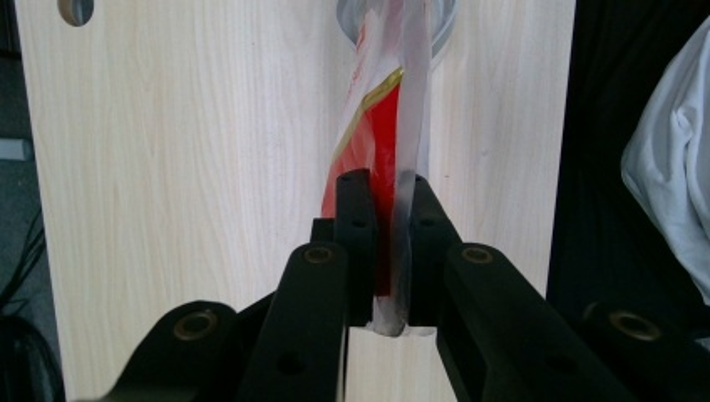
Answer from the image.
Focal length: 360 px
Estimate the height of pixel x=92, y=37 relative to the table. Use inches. 0.0 inches
